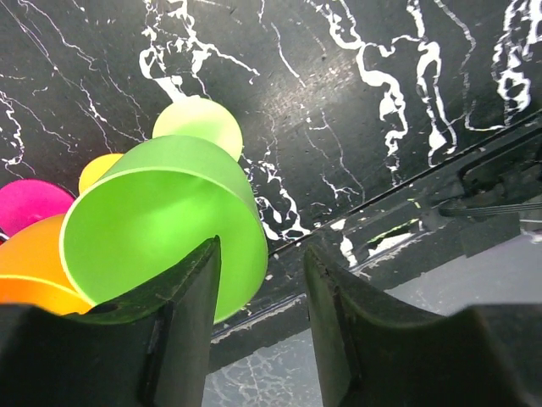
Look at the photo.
What distance is the point at (x=450, y=54) from the camera at? Measure in m. Answer: 0.270
Of the point at (x=172, y=122) and the point at (x=87, y=284), which is a longer way from the camera? Answer: point at (x=172, y=122)
What distance is the point at (x=470, y=295) from the camera at? Measure in m. Answer: 0.407
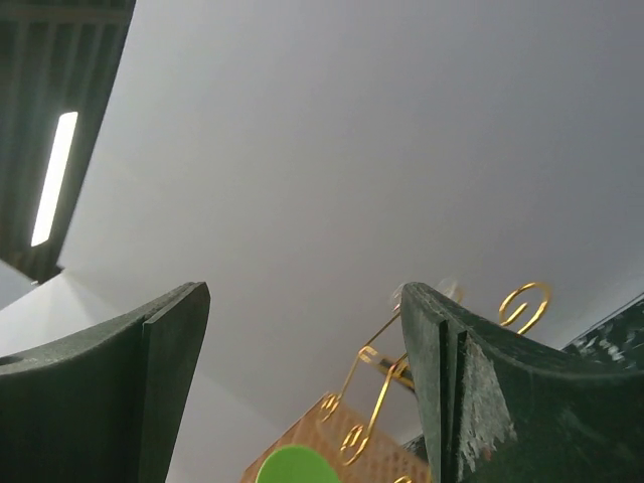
What distance is the point at (x=95, y=25) from the camera at? Measure in m. Answer: 3.087
Of the point at (x=293, y=198) and the point at (x=337, y=84), which is a longer way from the camera? Answer: point at (x=293, y=198)
What distance is the point at (x=344, y=321) from the camera at? Measure in m. Answer: 0.843
